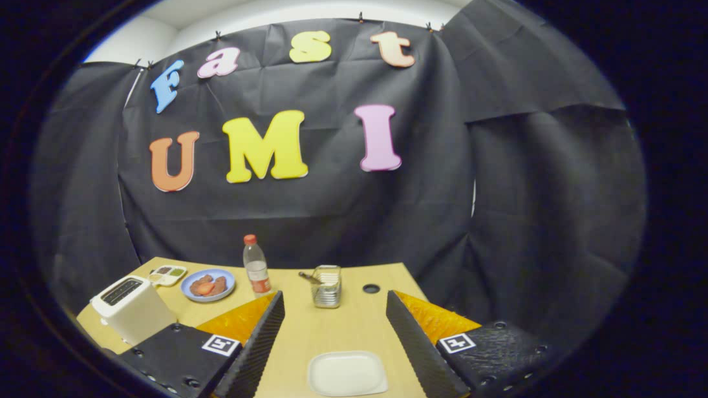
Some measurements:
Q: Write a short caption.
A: A robot gripper faces a wooden table of kitchen items in front of a black curtain with colourful letters.
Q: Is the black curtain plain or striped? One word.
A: Plain
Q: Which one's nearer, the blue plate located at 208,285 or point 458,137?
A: The blue plate located at 208,285.
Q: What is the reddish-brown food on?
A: The reddish-brown food is on a blue plate.
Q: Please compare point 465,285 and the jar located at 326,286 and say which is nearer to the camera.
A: The jar located at 326,286.
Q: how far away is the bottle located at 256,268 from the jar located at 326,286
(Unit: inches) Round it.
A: 8 inches.
